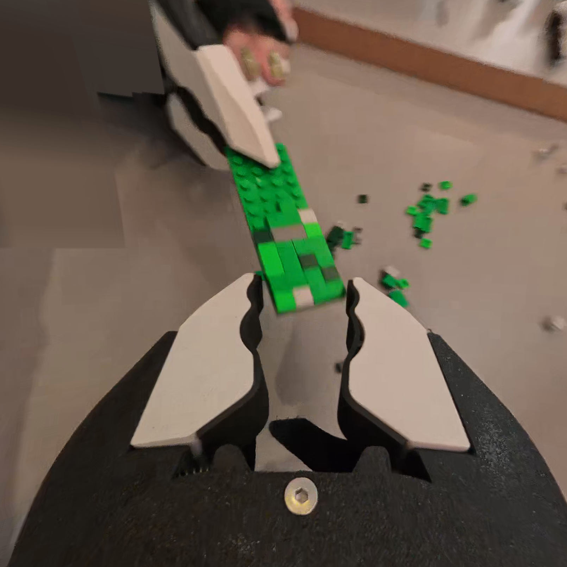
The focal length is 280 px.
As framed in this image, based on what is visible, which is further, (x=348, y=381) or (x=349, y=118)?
(x=349, y=118)

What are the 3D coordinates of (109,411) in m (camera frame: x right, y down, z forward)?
(-0.041, 0.031, 0.069)

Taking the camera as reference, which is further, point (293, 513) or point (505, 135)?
point (505, 135)

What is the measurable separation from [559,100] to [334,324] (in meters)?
0.333

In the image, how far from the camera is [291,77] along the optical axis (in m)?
0.317

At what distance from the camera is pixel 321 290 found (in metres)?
0.119

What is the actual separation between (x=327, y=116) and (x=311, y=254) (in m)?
0.236

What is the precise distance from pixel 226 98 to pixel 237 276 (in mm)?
131

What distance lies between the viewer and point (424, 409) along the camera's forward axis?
0.064 m

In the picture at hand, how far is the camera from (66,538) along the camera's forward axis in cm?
4.8

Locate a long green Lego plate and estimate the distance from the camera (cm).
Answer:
[288,240], 12.9 cm

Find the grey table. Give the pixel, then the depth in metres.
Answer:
(94, 328), 0.227 metres

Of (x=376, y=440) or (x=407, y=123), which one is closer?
(x=376, y=440)

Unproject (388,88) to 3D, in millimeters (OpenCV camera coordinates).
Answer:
(115, -210, 312)

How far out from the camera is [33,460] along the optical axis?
0.196 m

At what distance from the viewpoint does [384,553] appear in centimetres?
3.9

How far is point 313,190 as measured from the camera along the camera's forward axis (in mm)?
270

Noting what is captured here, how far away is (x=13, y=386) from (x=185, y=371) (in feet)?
0.719

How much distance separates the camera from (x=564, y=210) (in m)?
0.259
